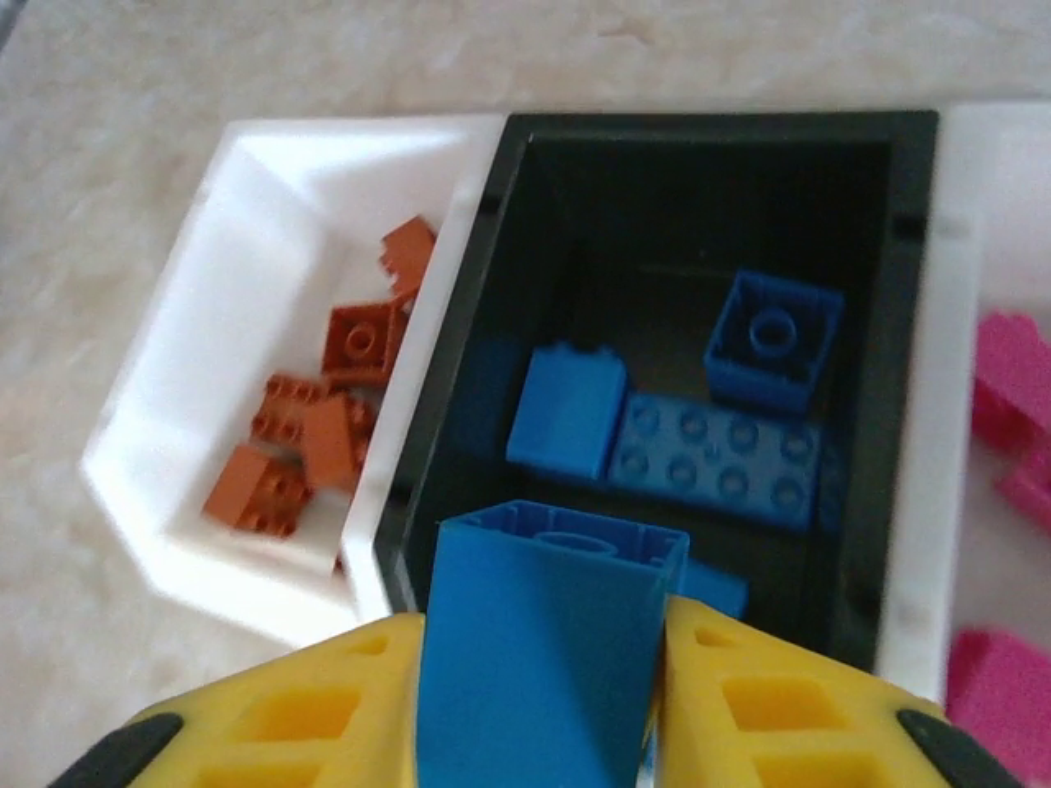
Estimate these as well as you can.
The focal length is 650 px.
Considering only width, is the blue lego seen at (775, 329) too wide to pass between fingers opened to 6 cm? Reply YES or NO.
NO
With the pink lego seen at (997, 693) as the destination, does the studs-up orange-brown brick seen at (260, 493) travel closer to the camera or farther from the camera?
Closer
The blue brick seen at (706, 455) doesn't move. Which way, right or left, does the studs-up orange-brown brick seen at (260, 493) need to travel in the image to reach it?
Right
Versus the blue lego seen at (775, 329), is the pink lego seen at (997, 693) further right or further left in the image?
Right
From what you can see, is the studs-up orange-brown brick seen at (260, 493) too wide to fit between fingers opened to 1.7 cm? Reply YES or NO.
YES
